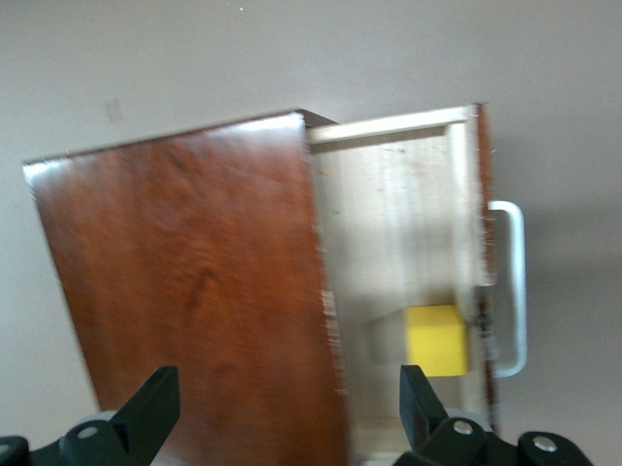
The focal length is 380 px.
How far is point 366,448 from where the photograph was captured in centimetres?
37.8

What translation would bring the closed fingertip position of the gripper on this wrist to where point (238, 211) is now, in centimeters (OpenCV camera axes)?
(-4.9, -8.3, 13.5)

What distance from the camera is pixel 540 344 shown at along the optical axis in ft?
1.576

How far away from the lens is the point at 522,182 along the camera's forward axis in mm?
442

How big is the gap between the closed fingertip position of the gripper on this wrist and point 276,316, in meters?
0.150

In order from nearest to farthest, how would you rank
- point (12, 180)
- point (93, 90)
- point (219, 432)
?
point (219, 432)
point (93, 90)
point (12, 180)

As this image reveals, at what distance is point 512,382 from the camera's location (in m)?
0.499

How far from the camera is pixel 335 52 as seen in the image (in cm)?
45.2

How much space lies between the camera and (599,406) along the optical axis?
18.98 inches

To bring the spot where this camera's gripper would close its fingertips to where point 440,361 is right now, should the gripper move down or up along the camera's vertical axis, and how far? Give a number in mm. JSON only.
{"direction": "down", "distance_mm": 49}

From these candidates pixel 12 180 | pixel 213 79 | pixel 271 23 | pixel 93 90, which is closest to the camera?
pixel 271 23

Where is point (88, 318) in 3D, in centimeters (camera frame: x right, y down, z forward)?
(-21.5, 7.8, 35.7)

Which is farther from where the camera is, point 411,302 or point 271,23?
point 271,23

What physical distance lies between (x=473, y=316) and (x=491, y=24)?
32.3 cm

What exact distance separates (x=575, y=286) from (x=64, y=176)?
1.854ft

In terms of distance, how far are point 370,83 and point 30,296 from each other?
2.148 ft

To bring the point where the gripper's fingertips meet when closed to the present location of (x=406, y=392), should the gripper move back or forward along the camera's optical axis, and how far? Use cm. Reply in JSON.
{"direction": "back", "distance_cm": 2.7}

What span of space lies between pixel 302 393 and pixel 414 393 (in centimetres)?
22.0

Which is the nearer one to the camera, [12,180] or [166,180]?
[166,180]

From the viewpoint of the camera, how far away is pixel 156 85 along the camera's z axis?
1.670 ft

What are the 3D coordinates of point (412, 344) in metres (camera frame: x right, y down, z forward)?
(0.088, 0.096, 0.337)

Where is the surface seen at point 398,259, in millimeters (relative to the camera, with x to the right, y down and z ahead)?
(84, 22, 371)

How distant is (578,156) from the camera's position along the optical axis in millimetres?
423

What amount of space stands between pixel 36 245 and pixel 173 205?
46.1 cm

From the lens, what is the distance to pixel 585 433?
494 mm

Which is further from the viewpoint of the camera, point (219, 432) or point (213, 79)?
point (213, 79)

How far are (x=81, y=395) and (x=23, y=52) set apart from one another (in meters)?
0.565
